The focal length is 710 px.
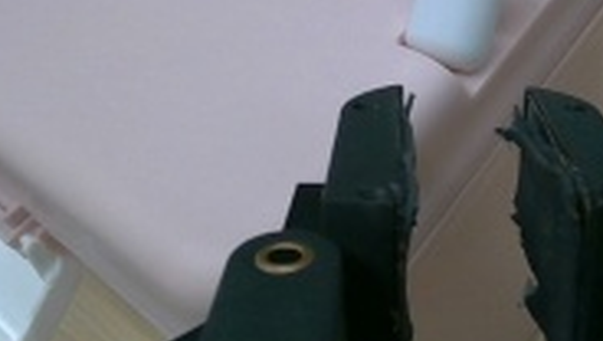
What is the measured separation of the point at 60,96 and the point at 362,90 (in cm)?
7.8

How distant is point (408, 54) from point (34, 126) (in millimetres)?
89

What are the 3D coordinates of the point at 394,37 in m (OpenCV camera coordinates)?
(0.022, -0.030, 0.160)

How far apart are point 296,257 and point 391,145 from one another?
19mm

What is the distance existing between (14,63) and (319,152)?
0.102 m

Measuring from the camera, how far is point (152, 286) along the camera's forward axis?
133 millimetres

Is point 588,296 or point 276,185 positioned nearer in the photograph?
point 588,296

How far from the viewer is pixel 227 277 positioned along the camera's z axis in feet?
0.222

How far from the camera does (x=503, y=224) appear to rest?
18.6 centimetres

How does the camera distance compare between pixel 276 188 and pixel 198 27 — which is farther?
pixel 198 27

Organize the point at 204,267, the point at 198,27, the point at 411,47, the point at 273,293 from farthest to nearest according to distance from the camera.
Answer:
the point at 198,27, the point at 411,47, the point at 204,267, the point at 273,293

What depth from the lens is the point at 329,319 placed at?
2.44 inches

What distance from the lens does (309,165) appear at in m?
0.132

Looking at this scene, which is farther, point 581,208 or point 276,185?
point 276,185

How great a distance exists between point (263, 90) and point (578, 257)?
0.323ft

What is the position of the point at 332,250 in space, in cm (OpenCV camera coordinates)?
(0.3, 0.8, 7.1)

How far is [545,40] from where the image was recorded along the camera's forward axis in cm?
16.7

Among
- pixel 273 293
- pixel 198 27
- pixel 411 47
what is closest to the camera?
pixel 273 293

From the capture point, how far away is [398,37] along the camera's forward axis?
0.160 m

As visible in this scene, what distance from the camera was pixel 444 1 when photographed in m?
0.146

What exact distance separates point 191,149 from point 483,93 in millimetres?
64

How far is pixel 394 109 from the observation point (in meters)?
0.092

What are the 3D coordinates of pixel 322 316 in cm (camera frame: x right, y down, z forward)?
(0.2, 1.2, 6.2)
